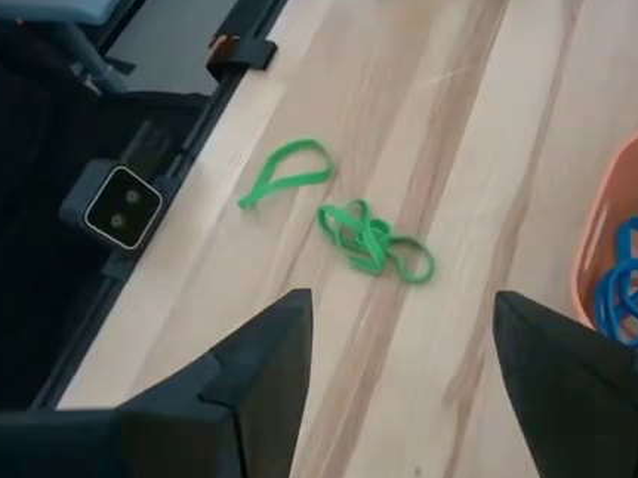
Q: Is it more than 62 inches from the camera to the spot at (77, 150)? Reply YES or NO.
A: NO
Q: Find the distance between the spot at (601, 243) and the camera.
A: approx. 8.1 inches
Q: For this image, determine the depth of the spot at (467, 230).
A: approx. 10.1 inches
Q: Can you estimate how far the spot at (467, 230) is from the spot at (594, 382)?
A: approx. 7.7 inches
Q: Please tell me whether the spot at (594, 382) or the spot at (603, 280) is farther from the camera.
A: the spot at (603, 280)
